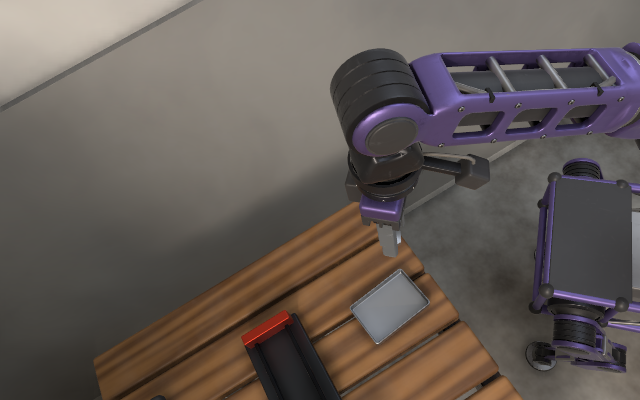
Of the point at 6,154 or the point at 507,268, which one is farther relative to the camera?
the point at 507,268

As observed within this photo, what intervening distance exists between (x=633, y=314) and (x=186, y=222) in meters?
1.437

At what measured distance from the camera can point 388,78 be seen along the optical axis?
33.9cm

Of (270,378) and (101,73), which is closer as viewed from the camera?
(101,73)

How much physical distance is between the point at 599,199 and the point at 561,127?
0.858 m

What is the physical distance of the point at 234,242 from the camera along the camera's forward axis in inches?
54.34

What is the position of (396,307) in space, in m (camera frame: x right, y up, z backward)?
(0.149, -0.209, -0.906)

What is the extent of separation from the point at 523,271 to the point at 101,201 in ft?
4.542

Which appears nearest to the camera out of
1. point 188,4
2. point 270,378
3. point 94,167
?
point 188,4

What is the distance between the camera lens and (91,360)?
1.480 meters

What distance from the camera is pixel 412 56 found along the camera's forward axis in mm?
1154

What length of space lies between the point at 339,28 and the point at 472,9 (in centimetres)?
38.1

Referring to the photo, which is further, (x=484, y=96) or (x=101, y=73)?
(x=101, y=73)

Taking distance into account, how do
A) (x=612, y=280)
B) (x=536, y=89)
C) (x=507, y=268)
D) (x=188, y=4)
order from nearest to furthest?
1. (x=536, y=89)
2. (x=188, y=4)
3. (x=612, y=280)
4. (x=507, y=268)

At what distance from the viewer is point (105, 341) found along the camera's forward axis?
1437 mm

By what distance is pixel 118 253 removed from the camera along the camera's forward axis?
1161 millimetres

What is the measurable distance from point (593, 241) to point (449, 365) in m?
0.517

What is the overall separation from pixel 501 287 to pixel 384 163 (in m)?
1.431

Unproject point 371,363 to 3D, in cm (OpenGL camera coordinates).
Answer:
(9.6, -30.5, -86.8)

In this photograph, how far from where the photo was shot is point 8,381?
1.340 meters

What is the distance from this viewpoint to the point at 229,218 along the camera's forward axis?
4.200 feet

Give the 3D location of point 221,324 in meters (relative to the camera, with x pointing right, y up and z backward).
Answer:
(-0.205, -0.259, -0.968)

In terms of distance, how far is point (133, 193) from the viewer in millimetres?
1036
